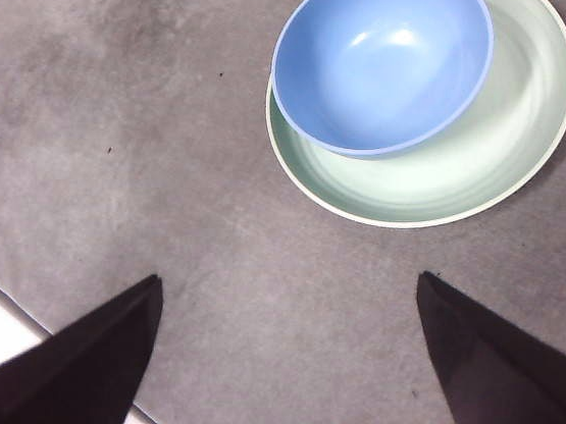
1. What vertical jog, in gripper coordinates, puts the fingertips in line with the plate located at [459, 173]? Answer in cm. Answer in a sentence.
The gripper's vertical error to the plate located at [459, 173], expressed in its own frame, is 3 centimetres down.
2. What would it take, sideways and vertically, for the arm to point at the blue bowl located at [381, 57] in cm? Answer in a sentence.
Go 7 centimetres to the right and 3 centimetres up.
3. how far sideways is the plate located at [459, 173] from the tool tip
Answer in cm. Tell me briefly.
11 centimetres to the right, roughly.
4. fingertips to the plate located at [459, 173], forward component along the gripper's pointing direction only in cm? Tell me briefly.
The plate located at [459, 173]: 18 centimetres.
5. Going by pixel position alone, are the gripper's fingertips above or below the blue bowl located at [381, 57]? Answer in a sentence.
In the image, the gripper's fingertips are below the blue bowl located at [381, 57].
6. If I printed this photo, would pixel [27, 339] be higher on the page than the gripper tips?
No.
